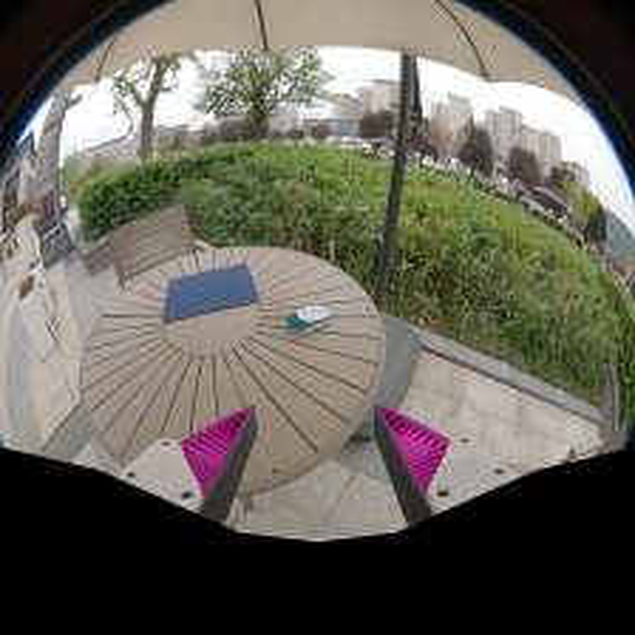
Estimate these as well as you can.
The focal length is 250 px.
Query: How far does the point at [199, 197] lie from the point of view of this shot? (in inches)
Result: 91.5 in
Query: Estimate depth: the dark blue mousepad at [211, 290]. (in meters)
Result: 0.620 m
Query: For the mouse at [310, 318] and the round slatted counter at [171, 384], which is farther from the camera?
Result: The mouse
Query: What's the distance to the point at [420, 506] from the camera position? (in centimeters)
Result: 6.1 cm
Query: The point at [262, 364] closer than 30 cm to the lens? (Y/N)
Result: N
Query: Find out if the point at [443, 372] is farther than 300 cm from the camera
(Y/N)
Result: N
